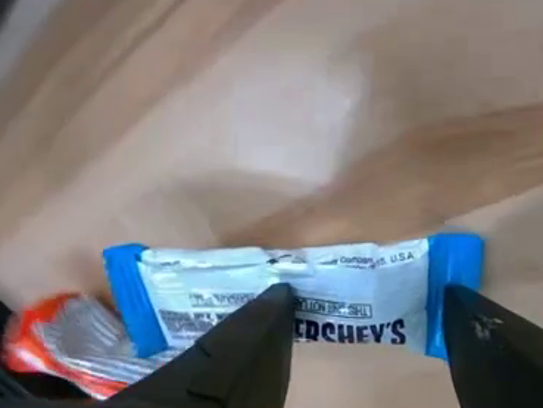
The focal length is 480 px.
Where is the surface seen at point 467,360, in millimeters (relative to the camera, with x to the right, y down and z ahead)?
(37, 29, 85)

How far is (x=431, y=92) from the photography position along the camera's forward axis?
8.6 cm

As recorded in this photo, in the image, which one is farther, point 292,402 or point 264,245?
point 292,402

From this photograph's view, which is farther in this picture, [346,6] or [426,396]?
[426,396]

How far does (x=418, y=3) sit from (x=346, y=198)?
4.4cm

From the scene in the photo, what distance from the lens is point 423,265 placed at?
0.102 metres

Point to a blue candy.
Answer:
(297, 304)

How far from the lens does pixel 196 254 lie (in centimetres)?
12.0

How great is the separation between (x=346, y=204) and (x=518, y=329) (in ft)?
0.150

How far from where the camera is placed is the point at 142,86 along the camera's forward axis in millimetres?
114

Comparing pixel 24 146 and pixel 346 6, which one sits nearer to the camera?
pixel 346 6

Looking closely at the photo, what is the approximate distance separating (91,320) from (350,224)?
99 mm

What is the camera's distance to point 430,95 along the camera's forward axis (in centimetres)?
8.6

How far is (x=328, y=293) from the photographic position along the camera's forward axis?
4.10 inches

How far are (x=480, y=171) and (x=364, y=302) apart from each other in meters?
0.037

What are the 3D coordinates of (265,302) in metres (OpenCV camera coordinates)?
(-0.001, 0.019, 0.092)

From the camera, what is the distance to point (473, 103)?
0.274 ft

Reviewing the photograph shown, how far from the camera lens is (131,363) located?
14.5 centimetres
